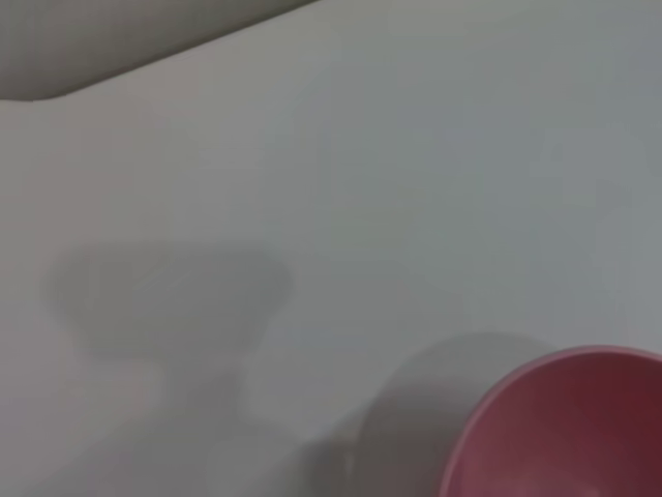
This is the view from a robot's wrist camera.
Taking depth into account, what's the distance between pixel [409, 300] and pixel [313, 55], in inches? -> Around 6.1 in.
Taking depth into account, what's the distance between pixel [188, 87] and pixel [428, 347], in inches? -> Around 7.3 in.
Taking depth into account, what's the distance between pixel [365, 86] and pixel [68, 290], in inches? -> Around 7.5 in.
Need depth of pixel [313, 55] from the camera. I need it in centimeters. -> The depth is 36.1 cm.
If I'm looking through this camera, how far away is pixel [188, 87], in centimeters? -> 33.8 cm or so.
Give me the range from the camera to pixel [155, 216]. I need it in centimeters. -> Close to 30.2 cm.
